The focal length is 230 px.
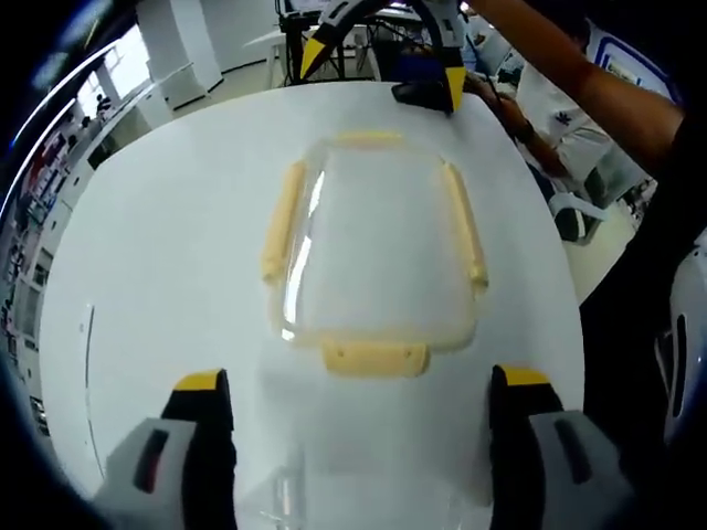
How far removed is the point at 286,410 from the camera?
12.5cm

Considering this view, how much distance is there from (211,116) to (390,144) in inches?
14.03

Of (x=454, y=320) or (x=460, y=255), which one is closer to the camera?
(x=454, y=320)

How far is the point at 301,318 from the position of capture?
5.96 inches

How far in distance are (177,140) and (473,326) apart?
517 mm

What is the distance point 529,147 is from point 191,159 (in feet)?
2.530

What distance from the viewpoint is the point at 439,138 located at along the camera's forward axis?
0.776 feet

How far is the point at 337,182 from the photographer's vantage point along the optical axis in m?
0.203

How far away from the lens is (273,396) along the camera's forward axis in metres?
0.129

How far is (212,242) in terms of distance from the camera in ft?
0.595

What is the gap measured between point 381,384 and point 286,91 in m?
0.454

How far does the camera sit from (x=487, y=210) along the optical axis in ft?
0.619

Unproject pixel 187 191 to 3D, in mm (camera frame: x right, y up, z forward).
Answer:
(-208, 87, 216)

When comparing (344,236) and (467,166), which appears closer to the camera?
(344,236)

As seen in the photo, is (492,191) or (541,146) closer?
(492,191)

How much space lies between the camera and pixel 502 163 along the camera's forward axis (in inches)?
8.67

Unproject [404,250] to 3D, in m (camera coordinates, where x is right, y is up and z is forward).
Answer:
(0.034, 0.010, 0.171)

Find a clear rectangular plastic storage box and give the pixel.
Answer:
(376,248)
